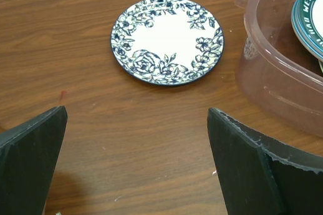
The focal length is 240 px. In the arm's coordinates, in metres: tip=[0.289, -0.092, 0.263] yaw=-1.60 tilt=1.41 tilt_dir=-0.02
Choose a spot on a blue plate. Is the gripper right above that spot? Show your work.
Blue plate: pixel (167, 39)
Spot straight below the gripper: (148, 180)
Error right in the image ≈ 0.037 m
Error up in the image ≈ 0.254 m
Image right, in the arm's axes = (cos(yaw), sin(yaw)) = (cos(-1.60), sin(-1.60)) = (-0.029, -1.000)
Image up, in the arm's axes = (-sin(yaw), cos(yaw)) = (1.000, -0.029)
Move = error right * image right + error up * image up = 0.037 * (-0.029, -1.000) + 0.254 * (1.000, -0.029) = (0.253, -0.044) m
Goal = tip + move = (0.289, -0.092) + (0.253, -0.044) = (0.542, -0.136) m
Distance to move = sqrt(0.253^2 + (-0.044)^2) = 0.257 m
Lined up (within 0.02 m)? 0.257 >= 0.02, so no
